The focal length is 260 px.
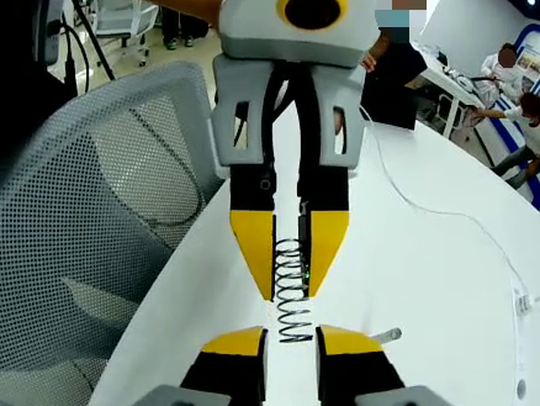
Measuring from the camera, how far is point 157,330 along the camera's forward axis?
0.21 metres

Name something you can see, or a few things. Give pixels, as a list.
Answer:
- grey mesh chair [80,269]

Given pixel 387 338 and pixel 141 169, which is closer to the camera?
pixel 387 338

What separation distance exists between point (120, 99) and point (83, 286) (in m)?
0.21

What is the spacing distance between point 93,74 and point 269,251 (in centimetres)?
257.1

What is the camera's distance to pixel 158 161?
28.6 cm

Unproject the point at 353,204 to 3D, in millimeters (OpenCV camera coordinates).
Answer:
(123, 2, 371)

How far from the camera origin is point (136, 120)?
9.32 inches

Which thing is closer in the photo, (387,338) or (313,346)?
(387,338)

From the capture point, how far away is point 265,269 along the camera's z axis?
12.0 cm

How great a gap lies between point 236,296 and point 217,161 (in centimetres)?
17.3

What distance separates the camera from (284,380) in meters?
0.20

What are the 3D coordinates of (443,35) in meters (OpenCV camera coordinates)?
(2.679, -2.720, 2.806)

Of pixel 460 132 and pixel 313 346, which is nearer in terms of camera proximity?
pixel 313 346

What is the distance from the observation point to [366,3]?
0.08m

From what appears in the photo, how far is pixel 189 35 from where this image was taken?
8.196 feet

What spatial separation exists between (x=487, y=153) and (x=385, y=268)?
3.98m

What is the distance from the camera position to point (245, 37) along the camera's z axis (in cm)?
10.2
